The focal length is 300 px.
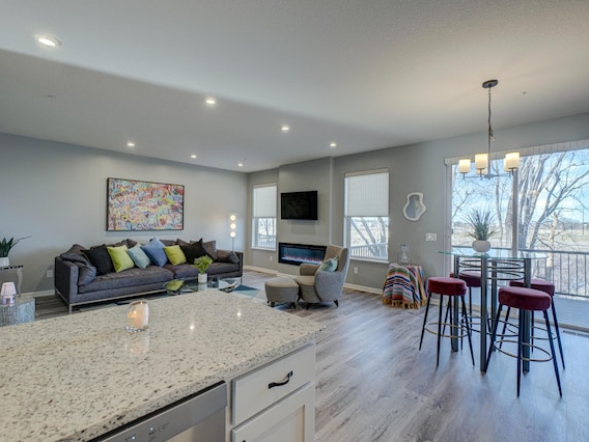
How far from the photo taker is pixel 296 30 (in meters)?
2.14

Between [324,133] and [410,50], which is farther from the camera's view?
[324,133]

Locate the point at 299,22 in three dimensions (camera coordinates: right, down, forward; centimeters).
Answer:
(3, -138, 205)

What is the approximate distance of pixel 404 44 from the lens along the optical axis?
88.9 inches

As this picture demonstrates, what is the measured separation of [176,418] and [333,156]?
5738 mm

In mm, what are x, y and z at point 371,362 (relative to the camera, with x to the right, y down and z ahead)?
(737, 1348, 2811)

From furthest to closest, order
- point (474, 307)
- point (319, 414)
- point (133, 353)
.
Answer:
point (474, 307), point (319, 414), point (133, 353)

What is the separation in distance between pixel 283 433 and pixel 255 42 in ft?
8.13

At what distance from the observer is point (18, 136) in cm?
482

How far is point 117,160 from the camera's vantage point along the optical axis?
19.2 feet

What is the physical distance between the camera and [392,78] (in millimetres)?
2782

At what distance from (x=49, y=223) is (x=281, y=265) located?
4484mm

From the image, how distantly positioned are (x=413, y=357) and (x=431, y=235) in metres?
2.48

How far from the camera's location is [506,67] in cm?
257

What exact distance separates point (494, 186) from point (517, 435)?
11.4 ft

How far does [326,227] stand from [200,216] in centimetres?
309

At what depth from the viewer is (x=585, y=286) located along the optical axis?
12.2 ft

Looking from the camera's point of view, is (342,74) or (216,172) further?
(216,172)

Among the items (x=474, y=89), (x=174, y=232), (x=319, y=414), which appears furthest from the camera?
(x=174, y=232)

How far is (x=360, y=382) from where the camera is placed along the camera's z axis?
2.47 meters

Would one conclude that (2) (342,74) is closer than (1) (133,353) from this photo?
No

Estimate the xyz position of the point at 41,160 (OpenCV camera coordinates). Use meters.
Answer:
(-4.26, -1.02, 5.03)

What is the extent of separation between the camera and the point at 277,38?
2233mm
